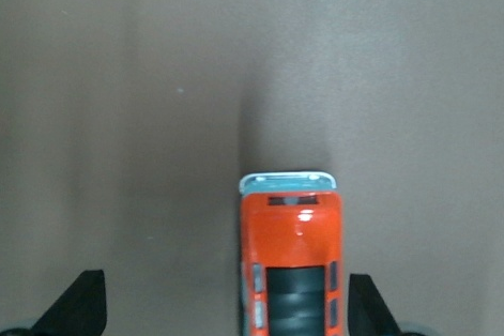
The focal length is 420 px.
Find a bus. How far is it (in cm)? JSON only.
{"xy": [290, 286], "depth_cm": 18.9}
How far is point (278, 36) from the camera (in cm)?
22.7
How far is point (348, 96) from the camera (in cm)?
23.3
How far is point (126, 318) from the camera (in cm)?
24.7
